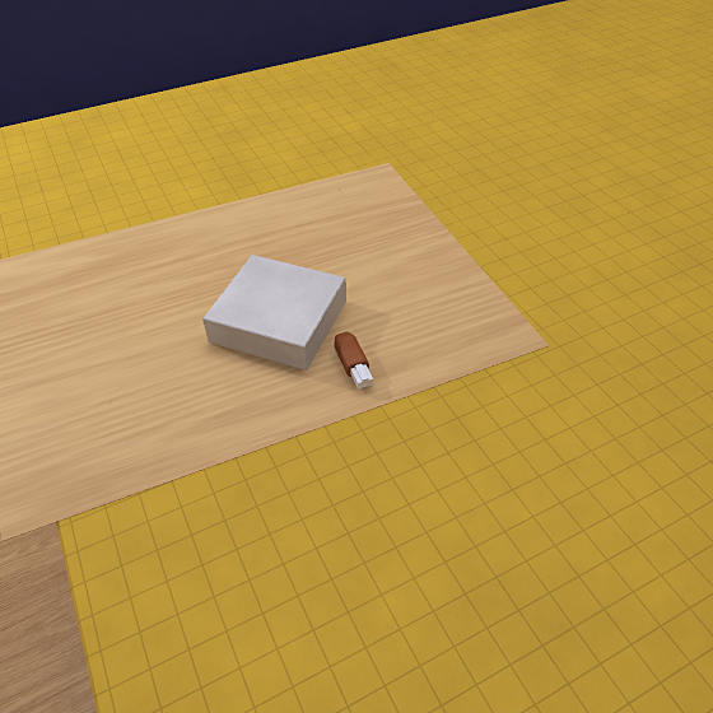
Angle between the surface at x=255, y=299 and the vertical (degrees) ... 90°
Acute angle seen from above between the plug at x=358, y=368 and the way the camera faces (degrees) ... 20°
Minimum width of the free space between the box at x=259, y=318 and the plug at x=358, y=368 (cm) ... 1.0 cm
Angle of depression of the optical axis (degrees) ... 48°
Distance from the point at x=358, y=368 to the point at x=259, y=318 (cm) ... 8.4 cm
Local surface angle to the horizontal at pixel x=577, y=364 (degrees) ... 0°
